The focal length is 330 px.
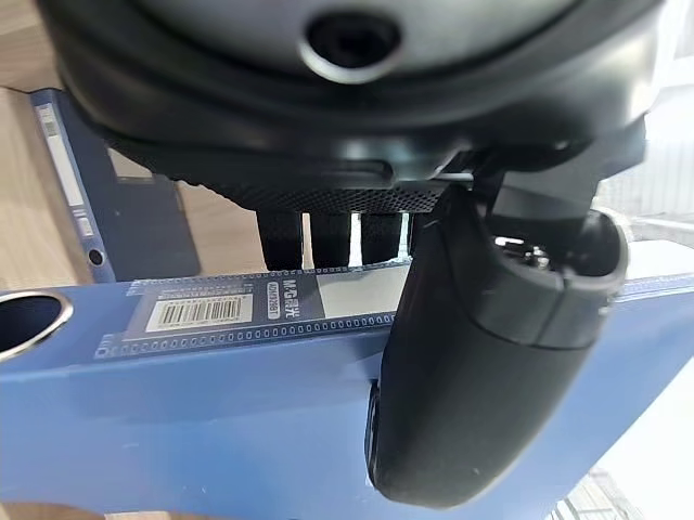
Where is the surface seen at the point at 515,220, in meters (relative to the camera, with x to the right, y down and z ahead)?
(0.029, -0.010, 0.063)

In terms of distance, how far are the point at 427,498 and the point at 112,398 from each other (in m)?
0.100

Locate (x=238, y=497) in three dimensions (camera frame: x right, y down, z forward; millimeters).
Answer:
(-51, 91, 134)

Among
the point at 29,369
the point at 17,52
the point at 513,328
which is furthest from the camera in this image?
the point at 17,52

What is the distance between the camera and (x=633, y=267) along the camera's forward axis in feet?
0.404

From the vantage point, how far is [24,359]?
9.7cm

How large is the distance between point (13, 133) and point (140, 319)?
0.518 meters

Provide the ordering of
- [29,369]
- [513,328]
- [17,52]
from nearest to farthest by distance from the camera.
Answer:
[513,328], [29,369], [17,52]

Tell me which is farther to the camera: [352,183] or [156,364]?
[156,364]

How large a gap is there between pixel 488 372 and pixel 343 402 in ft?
0.184

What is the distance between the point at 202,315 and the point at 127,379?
2.9cm

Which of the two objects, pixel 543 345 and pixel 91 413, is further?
pixel 91 413

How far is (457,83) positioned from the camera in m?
0.052

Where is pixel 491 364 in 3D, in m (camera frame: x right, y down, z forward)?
(0.025, 0.018, 0.065)

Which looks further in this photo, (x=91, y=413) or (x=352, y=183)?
(x=91, y=413)

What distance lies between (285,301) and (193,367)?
0.033 meters

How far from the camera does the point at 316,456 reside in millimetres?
123

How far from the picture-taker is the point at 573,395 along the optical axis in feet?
0.444

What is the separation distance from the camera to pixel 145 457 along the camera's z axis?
121 millimetres

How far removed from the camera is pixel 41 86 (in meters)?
0.372

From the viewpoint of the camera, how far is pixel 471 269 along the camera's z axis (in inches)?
2.41

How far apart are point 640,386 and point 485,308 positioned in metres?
0.124

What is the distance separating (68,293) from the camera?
108 millimetres
